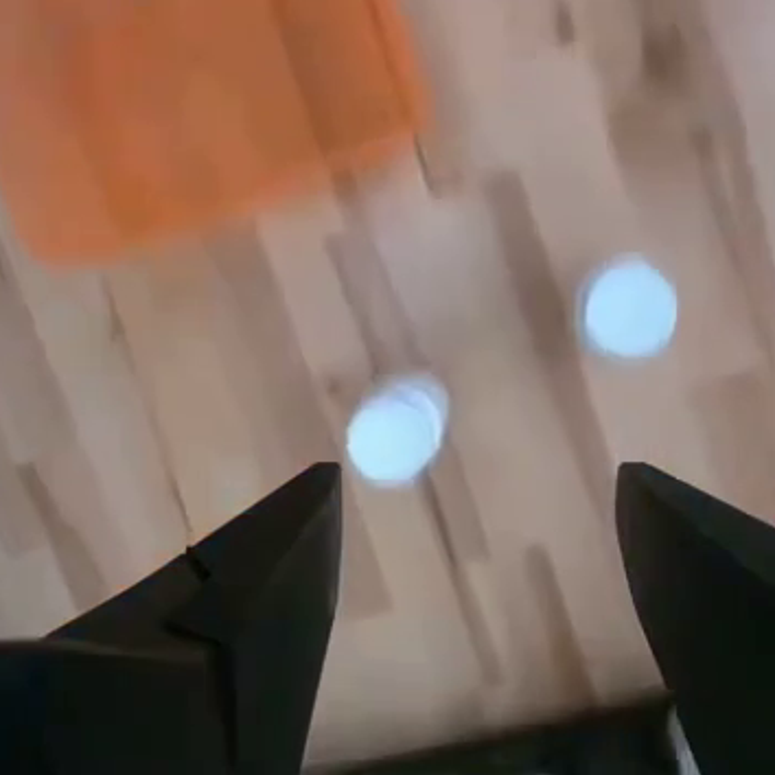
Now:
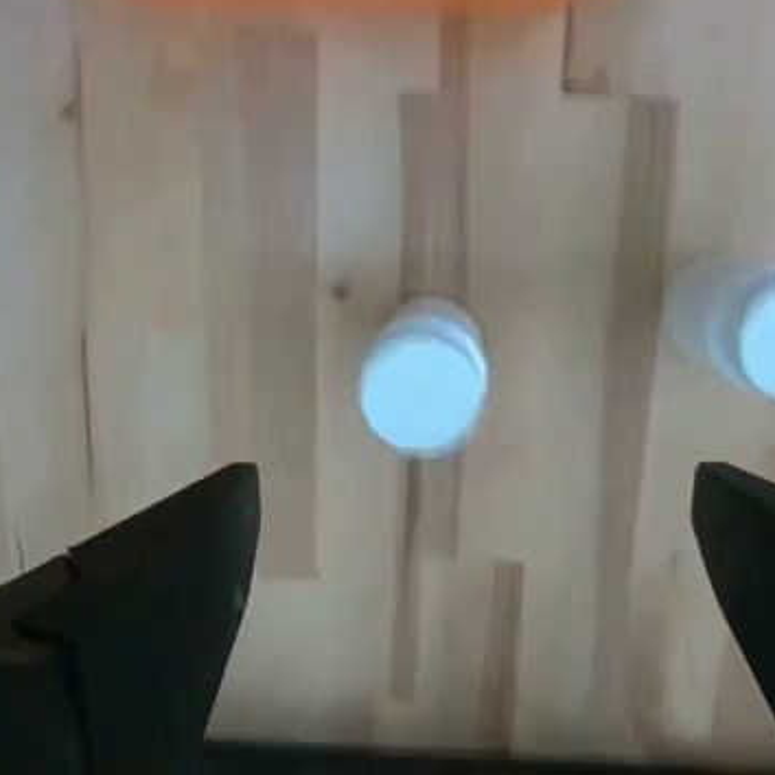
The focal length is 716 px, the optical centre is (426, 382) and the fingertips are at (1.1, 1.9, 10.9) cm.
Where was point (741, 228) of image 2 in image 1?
[601, 242]
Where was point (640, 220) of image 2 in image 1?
[523, 263]
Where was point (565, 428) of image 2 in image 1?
[531, 429]
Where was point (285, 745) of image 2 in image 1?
[411, 750]
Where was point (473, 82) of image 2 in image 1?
[368, 215]
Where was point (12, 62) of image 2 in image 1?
[70, 315]
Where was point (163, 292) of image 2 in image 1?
[213, 430]
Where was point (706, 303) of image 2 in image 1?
[591, 304]
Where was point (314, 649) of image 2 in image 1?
[410, 664]
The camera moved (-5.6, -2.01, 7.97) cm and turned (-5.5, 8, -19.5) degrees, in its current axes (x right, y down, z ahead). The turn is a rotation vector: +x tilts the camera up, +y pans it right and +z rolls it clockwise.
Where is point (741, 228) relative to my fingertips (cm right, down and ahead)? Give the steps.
In image 1: (601, 242)
Lens distortion: small
With the camera's turn undone = (601, 242) rotated by (5.5, -8, 19.5) degrees = (550, 225)
Parallax in x = 550 - 741 = -191 px
Pixels from centre = 550 - 426 = 124 px
Depth = (focal length * move right - pixels from centre * move ahead) / parallax = (716 * (-5.6) - 124 * 7.97) / (-191) = (-4009.6 - 988.28) / (-191) = -4997.88 / (-191) = 26.2 cm
Right of the camera = (x - centre x) * depth / focal length = (741 - 426) * 26.2 / 716 = 11.5 cm
Down from the camera = (y - centre y) * depth / focal length = (228 - 382) * 26.2 / 716 = -5.6 cm
From the fingertips = (right, down, depth) - fingertips = (11.5, -5.6, 26.2) - (1.1, 1.9, 10.9) = (10.4, -7.5, 15.3) cm
Is that point where the fingertips would close? no
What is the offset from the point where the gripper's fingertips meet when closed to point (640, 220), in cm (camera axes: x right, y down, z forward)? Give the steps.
In image 1: (523, 263)
Lens distortion: small
With the camera's turn undone = (523, 263) rotated by (5.5, -8, 19.5) degrees = (471, 217)
Parallax in x = 471 - 640 = -169 px
Pixels from centre = 471 - 426 = 45 px
Depth = (focal length * move right - pixels from centre * move ahead) / parallax = (716 * (-5.6) - 45 * 7.97) / (-169) = (-4009.6 - 358.65) / (-169) = -4368.25 / (-169) = 25.8 cm
Right of the camera = (x - centre x) * depth / focal length = (640 - 426) * 25.8 / 716 = 7.7 cm
Down from the camera = (y - centre y) * depth / focal length = (220 - 382) * 25.8 / 716 = -5.8 cm
From the fingertips = (right, down, depth) - fingertips = (7.7, -5.8, 25.8) - (1.1, 1.9, 10.9) = (6.6, -7.7, 14.9) cm
Is that point where the fingertips would close? no
